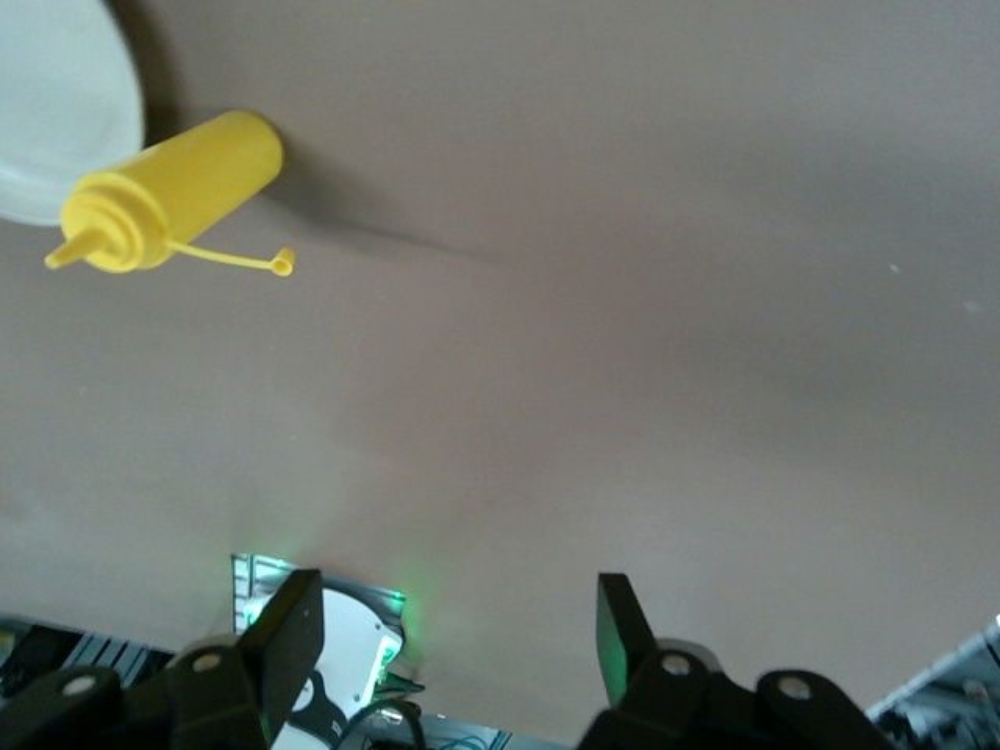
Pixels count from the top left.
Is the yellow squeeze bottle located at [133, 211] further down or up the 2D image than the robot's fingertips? up
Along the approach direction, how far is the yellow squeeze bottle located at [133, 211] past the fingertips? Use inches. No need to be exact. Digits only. 5
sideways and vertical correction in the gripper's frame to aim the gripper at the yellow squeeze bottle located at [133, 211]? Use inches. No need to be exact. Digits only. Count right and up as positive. (-6, 5)
